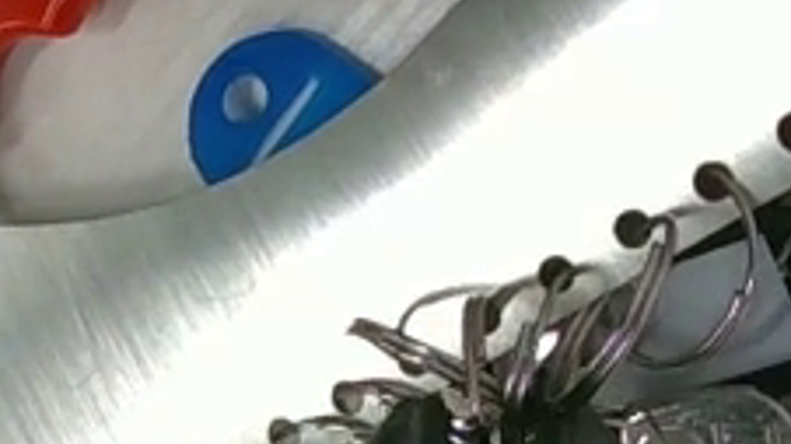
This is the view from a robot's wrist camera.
Suppose someone pokes the blue tag at [274, 85] so it slides right in the picture; does it go away from the centre or toward the centre of the frame? Answer: toward the centre
Seen through the front of a slide of this image, which side holds the blue tag at [274, 85], right or left? Answer: left
